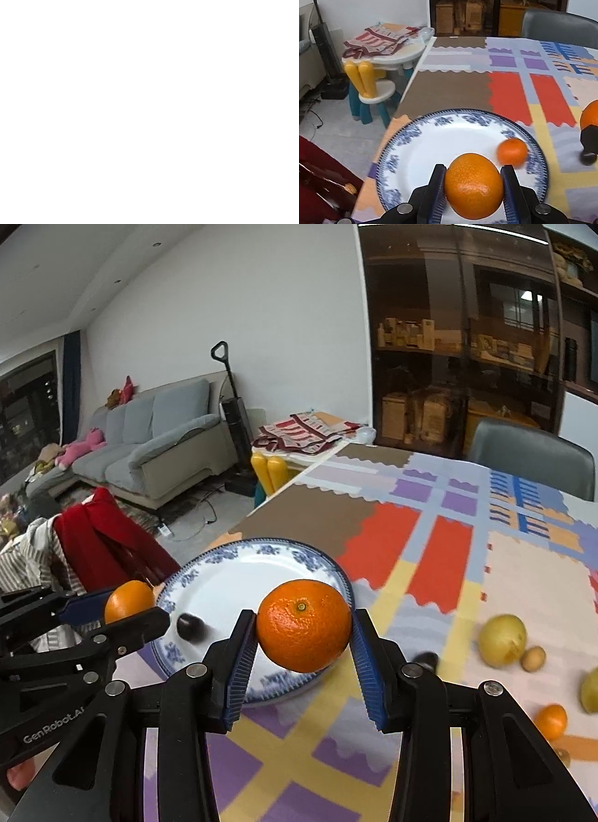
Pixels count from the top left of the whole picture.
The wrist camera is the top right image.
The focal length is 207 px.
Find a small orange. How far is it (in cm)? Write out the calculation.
Position in the image: (512, 152)
Endpoints: (496, 149), (528, 155)
Size in pixels = √((528 - 496)² + (155 - 149)²) = 33 px
True size ≈ 4.0 cm
Distance from the camera = focal length · true size / size in pixels = 207 · 4.0 / 33 = 25.1 cm
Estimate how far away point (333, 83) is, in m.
1.596
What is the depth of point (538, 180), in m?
0.234
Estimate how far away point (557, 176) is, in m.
0.253
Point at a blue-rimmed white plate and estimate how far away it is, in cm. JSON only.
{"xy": [422, 155], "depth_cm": 26.9}
